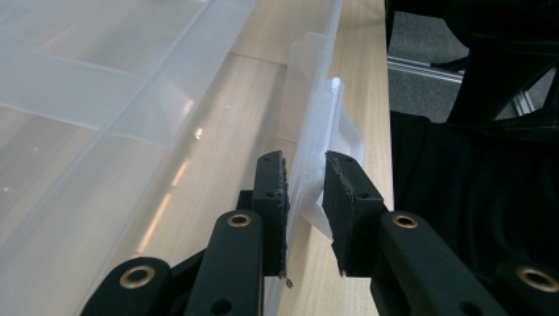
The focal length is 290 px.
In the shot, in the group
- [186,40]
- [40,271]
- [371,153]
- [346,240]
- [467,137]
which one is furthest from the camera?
[467,137]

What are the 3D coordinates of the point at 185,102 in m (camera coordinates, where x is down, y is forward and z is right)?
(-0.051, 0.257, -0.085)

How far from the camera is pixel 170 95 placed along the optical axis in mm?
259

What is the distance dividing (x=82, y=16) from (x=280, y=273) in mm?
369

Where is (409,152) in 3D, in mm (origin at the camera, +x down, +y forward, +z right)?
(-7, 345, 157)

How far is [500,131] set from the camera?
0.329 metres

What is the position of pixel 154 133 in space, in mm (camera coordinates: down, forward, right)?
(-20, 235, -103)

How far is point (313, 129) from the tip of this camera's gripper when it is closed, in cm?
2.0

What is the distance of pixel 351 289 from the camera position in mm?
185

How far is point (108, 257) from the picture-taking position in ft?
0.591

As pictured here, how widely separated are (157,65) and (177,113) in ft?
0.226

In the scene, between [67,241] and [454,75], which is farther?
[454,75]

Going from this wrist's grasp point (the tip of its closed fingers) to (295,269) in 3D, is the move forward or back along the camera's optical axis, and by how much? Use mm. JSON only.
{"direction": "forward", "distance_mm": 75}

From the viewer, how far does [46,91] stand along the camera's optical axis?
0.251 m

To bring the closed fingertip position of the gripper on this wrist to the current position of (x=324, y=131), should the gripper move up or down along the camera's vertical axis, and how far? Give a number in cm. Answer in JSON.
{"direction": "up", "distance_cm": 1.9}

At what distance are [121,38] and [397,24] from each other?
1.502m

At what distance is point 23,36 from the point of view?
287 millimetres

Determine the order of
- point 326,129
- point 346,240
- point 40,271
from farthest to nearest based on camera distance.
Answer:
point 40,271 > point 326,129 > point 346,240

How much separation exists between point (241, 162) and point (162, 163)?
61 millimetres

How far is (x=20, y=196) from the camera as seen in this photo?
0.200m

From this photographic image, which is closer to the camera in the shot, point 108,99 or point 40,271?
point 40,271

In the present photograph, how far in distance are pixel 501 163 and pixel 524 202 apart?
0.048 meters

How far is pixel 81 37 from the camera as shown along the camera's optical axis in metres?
0.293

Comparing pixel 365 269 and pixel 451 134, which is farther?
pixel 451 134

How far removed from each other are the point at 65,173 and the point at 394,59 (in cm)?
137.2

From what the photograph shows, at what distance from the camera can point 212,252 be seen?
0.060 meters

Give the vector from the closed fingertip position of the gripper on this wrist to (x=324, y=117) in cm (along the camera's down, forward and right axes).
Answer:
(-2.5, 1.1, 1.0)
